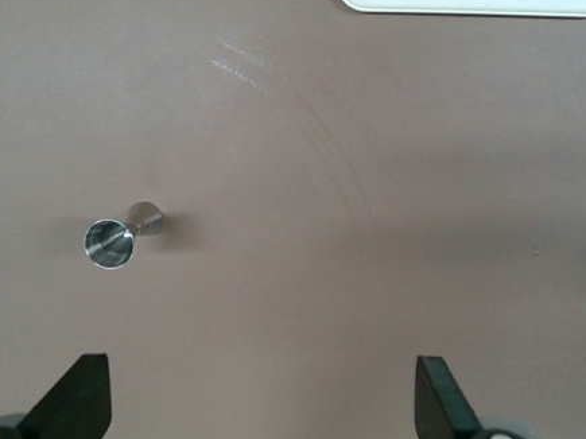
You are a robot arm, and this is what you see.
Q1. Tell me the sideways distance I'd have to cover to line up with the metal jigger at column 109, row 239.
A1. For the metal jigger at column 109, row 239: 16.8 cm to the left.

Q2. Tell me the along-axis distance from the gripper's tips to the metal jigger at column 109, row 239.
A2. Looks like 33.4 cm.

